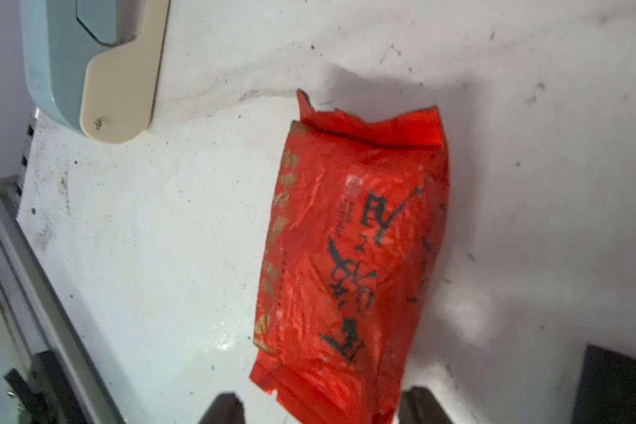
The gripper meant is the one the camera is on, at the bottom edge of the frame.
**Is the red pouch located at column 357, row 266 less than 2.4 in from the gripper's fingertips? (yes/no)**
Yes.

